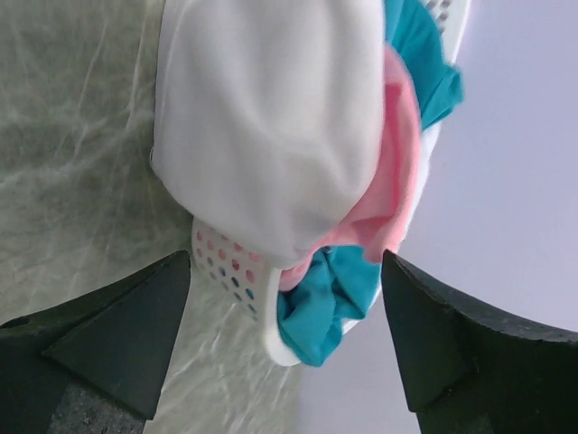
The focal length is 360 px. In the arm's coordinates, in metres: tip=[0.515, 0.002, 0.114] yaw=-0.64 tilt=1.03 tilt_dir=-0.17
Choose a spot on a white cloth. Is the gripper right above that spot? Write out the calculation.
White cloth: pixel (269, 119)
Spot straight below the gripper: (266, 252)
Gap right in the picture: about 0.016 m
Gap up in the picture: about 0.053 m
Picture right, in the arm's axes = (cos(yaw), sin(yaw)) = (cos(-0.64), sin(-0.64)) = (0.802, -0.597)
Picture up, in the arm's axes = (-sin(yaw), cos(yaw)) = (0.597, 0.802)
Move = gap right * picture right + gap up * picture up = 0.016 * (0.802, -0.597) + 0.053 * (0.597, 0.802) = (0.044, 0.033) m
New position = tip + move = (0.515, 0.002) + (0.044, 0.033) = (0.559, 0.035) m
Length of the move = sqrt(0.044^2 + 0.033^2) = 0.055 m
Lined up (within 0.02 m)? 0.055 >= 0.02, so no
